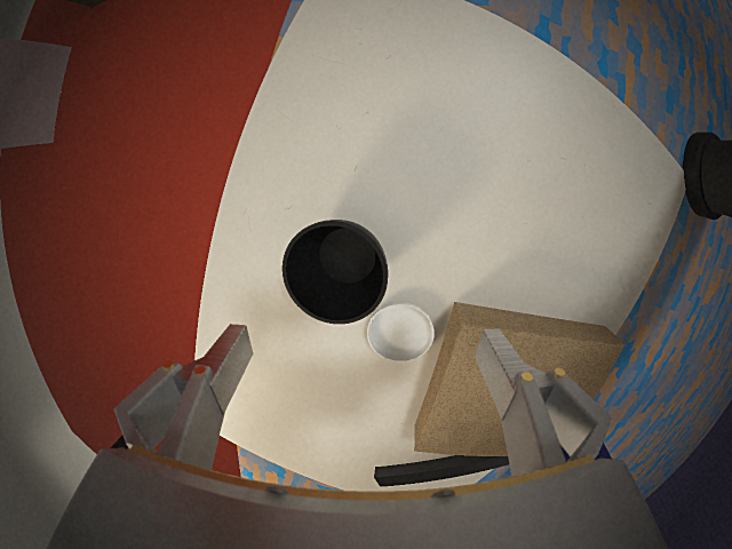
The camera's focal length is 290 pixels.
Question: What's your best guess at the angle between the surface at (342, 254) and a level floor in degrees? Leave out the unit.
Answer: 0

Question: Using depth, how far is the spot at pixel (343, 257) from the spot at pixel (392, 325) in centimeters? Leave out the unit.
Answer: 6.7

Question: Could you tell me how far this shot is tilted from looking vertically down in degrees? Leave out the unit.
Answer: 20

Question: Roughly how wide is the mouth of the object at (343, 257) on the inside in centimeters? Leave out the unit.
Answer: 6.1

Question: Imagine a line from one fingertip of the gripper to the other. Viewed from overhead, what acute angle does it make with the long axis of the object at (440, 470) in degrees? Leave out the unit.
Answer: 20

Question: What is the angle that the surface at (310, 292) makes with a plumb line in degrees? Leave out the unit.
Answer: 10

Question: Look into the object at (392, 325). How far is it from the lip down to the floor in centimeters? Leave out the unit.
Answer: 0.7

